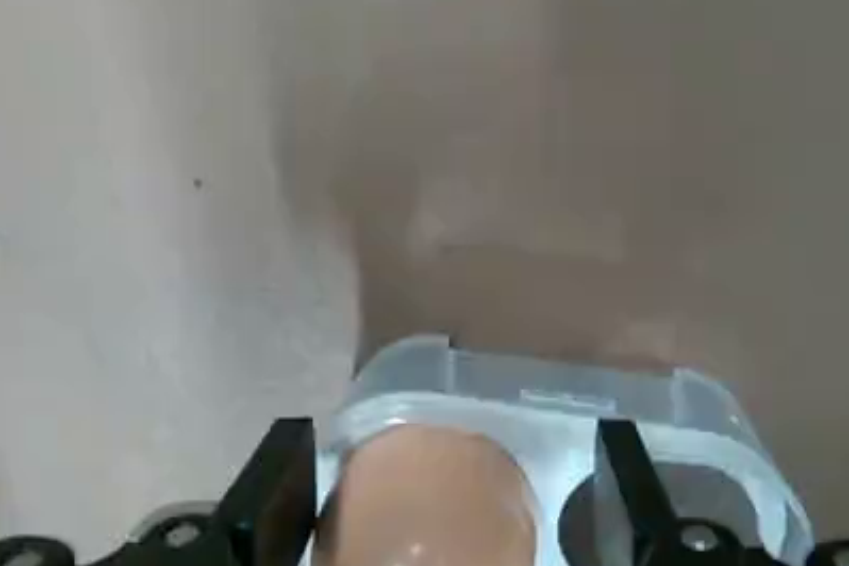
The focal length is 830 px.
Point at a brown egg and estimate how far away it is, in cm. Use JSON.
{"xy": [428, 528], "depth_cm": 13.5}
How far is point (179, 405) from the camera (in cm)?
20.0
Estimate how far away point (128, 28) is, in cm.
17.8
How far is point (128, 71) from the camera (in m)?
0.18
